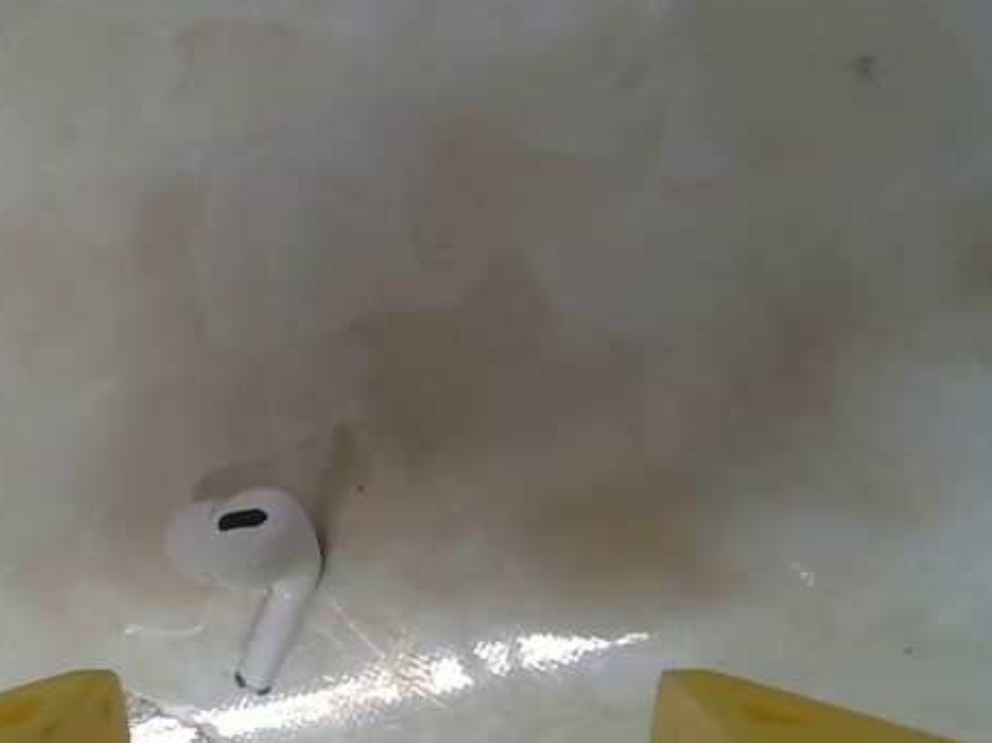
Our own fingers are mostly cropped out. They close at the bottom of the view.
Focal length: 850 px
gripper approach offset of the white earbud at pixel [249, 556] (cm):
3.8
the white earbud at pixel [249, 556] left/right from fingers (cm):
2.1 left
